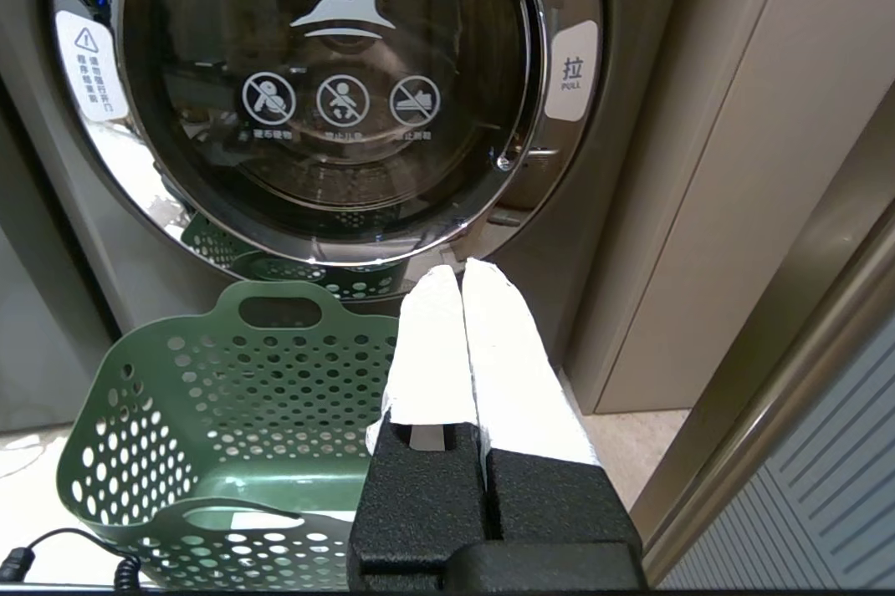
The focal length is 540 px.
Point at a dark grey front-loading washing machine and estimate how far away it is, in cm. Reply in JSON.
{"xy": [344, 143], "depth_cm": 58.6}
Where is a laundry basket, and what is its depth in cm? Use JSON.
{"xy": [214, 461], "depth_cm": 81.3}
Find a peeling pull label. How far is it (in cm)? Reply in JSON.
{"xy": [84, 36], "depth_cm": 49.0}
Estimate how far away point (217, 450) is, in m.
0.807
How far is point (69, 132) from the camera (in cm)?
55.7
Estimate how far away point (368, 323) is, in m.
0.681
